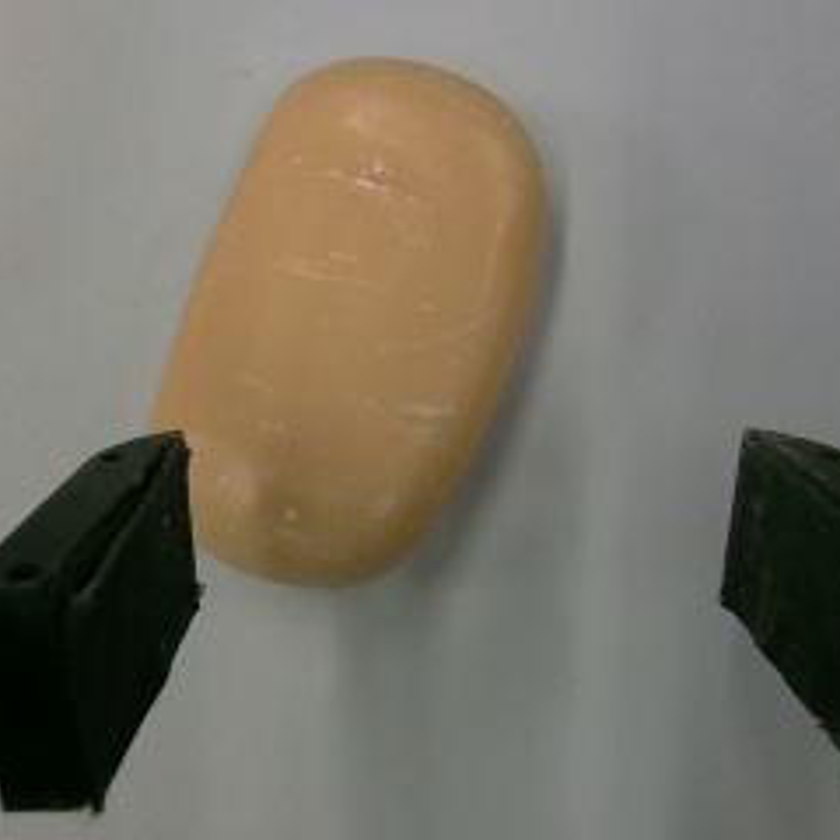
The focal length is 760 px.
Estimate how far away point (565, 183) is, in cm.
15.2
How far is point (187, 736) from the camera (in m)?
0.15
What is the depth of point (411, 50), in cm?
15.7
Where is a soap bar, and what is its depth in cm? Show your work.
Location: (358, 302)
Edges: (259, 572), (446, 73)
Apparent size = sqrt((446 - 259)^2 + (572 - 73)^2) = 533 px
Real size ≈ 9.2 cm
Depth = focal length * real size / apparent size = 760 * 9.2 / 533 = 13.1 cm
